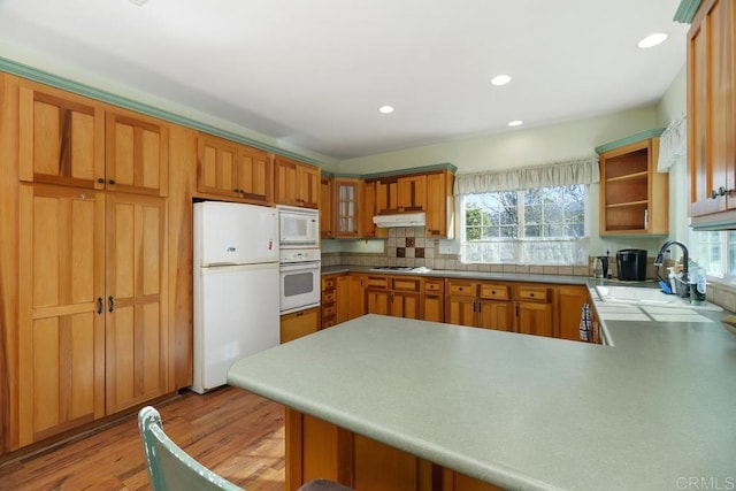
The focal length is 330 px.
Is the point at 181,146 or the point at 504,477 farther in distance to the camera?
the point at 181,146

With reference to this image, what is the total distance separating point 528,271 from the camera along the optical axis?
383 cm

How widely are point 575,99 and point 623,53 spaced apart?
744mm

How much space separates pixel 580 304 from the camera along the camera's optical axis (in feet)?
10.1

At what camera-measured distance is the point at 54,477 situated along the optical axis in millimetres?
1791

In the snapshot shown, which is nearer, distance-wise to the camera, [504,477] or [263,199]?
[504,477]

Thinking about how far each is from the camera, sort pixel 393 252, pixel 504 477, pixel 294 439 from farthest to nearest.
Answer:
1. pixel 393 252
2. pixel 294 439
3. pixel 504 477

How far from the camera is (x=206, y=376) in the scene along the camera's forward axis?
2709 millimetres

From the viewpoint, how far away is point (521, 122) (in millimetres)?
3586

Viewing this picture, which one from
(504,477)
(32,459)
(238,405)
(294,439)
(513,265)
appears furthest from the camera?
(513,265)

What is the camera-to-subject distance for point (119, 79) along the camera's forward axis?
261 centimetres

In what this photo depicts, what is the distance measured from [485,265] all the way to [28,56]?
4423 mm

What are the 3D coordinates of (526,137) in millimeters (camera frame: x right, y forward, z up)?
(1818, 3818, 1243)

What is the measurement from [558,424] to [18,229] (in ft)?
8.82

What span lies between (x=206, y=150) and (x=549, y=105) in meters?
3.13

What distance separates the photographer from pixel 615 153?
3152 millimetres

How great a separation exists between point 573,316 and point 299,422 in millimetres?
2926

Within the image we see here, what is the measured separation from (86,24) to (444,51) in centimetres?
219

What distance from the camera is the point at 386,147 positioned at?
4602mm

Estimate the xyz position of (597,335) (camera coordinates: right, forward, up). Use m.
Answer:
(1.58, 2.29, -0.62)

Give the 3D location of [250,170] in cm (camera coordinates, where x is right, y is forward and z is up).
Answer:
(-112, 314, 71)

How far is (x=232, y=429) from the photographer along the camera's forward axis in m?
2.27

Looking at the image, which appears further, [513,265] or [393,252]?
[393,252]
